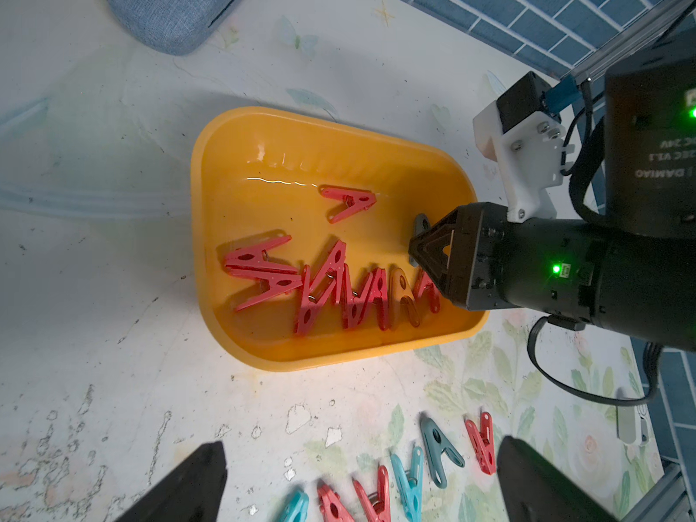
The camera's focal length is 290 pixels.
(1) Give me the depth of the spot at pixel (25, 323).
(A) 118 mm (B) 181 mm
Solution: B
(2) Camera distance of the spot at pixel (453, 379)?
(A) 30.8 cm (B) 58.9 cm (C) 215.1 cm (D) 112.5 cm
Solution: A
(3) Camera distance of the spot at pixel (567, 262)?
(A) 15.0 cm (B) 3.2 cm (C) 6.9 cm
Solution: A
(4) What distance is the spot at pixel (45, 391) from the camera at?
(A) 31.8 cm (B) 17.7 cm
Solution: B
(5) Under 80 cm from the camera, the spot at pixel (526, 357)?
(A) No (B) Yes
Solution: B
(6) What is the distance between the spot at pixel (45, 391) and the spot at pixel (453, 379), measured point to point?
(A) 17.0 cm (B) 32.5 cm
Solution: B
